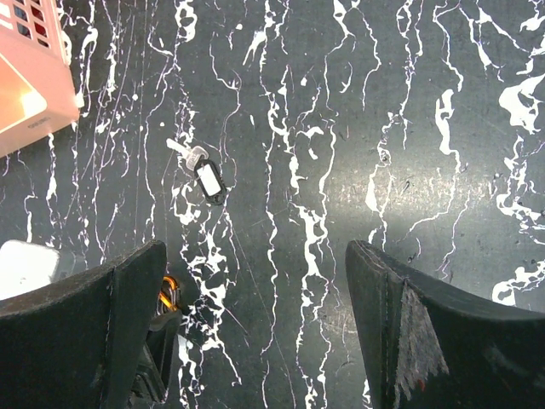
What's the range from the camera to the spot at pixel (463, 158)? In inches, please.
Roughly 10.5 inches.
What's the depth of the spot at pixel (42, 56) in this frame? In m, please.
Roughly 0.363 metres.
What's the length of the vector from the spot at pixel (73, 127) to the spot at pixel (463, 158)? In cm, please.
Roughly 41.2 centimetres.
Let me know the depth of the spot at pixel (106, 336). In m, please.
Roughly 0.092 metres.
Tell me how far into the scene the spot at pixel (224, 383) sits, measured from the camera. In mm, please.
Roughly 325 millimetres.
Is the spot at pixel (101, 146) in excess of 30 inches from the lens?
Nope.
